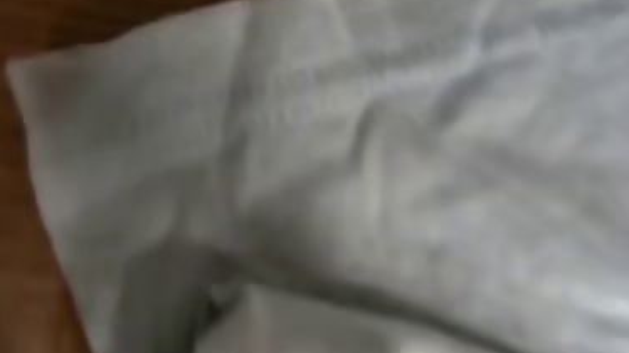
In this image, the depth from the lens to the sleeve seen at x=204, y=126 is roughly 101 mm.
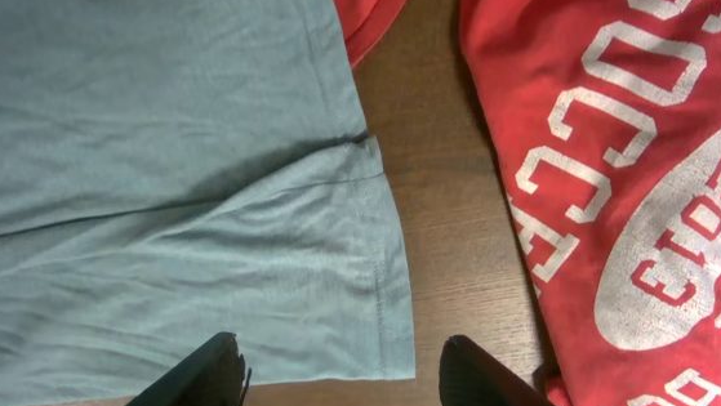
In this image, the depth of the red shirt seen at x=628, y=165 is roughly 223 mm.
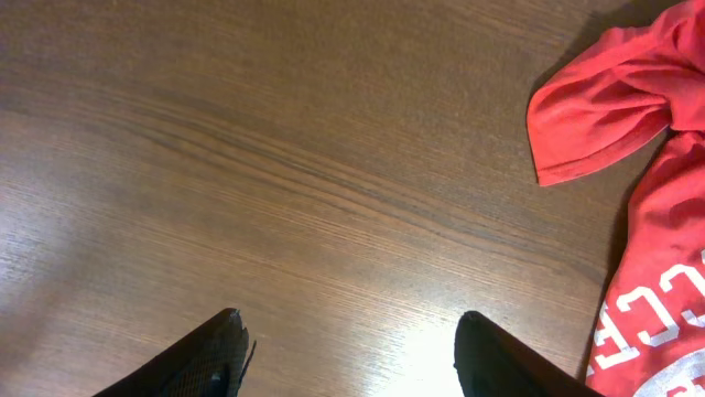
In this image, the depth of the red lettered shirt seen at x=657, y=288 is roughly 299 mm.
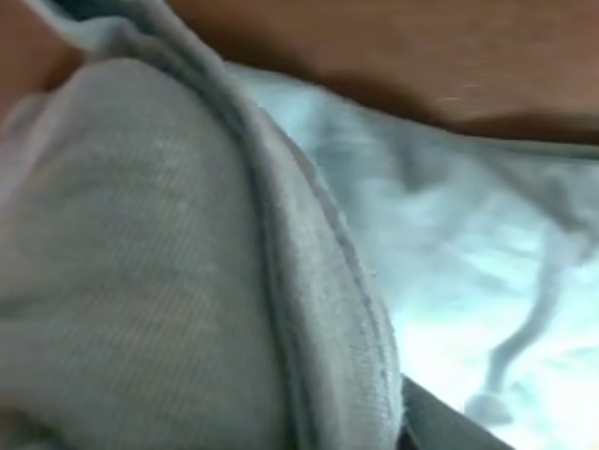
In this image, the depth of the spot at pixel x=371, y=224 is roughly 235 mm.
